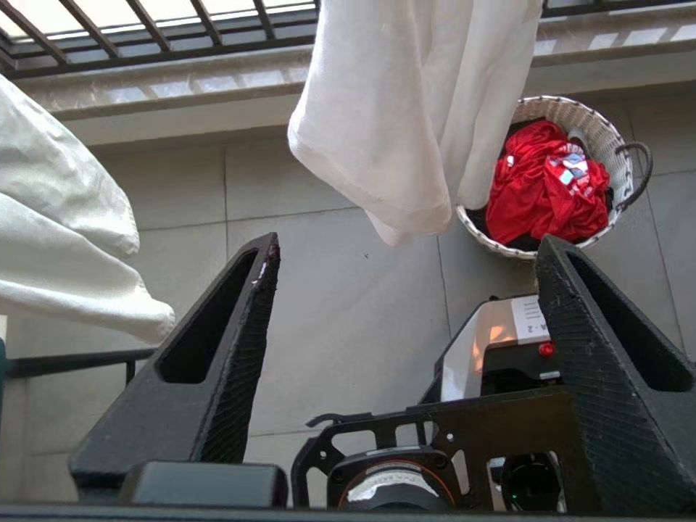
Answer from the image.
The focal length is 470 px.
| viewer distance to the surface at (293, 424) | 1.176 meters |
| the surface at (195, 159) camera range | 1.365 meters |
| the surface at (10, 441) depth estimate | 1.154 meters |
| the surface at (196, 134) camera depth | 1.325 meters |
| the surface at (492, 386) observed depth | 0.980 meters |
